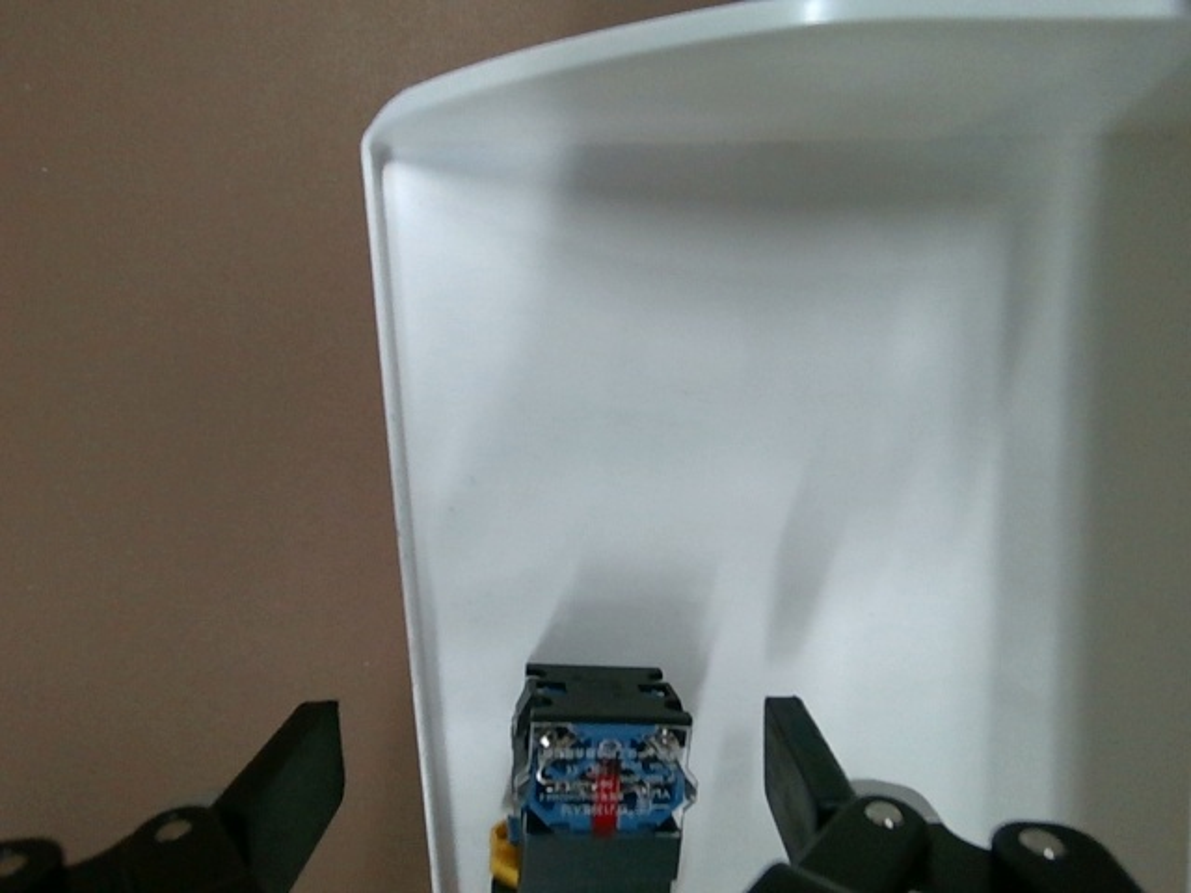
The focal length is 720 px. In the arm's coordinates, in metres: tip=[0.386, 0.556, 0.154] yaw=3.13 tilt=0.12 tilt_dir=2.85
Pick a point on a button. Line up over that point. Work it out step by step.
Button: at (600, 784)
Where the gripper would land: (552, 711)
Gap right in the picture ~ 0.008 m
Gap up in the picture ~ -0.004 m
Picture right, in the arm's axes = (cos(yaw), sin(yaw)) = (cos(3.13), sin(3.13)) = (-1.000, 0.012)
Picture up, in the arm's axes = (-sin(yaw), cos(yaw)) = (-0.012, -1.000)
Move = gap right * picture right + gap up * picture up = 0.008 * (-1.000, 0.012) + (-0.004) * (-0.012, -1.000) = (-0.008, 0.004) m
New position = tip + move = (0.386, 0.556) + (-0.008, 0.004) = (0.378, 0.560) m
Length of the move = sqrt((-0.008)**2 + 0.004**2) = 0.009 m
Lined up before the move (within 0.02 m)? 0.009 < 0.02, so yes
